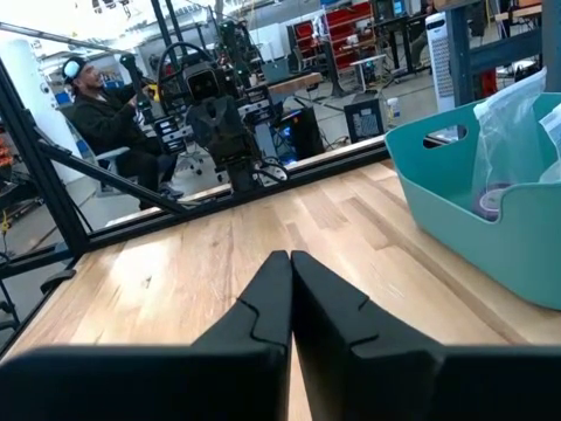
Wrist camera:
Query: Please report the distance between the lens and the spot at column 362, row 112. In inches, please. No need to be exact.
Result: 103 in.
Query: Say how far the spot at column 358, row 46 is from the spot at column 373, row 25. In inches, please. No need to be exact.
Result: 11 in.
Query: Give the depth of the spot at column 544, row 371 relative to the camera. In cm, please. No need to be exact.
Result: 4 cm.
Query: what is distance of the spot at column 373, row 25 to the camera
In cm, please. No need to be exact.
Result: 458 cm.
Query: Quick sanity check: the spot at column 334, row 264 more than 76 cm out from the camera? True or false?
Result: False.
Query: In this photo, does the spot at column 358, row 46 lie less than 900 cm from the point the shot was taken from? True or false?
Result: True.
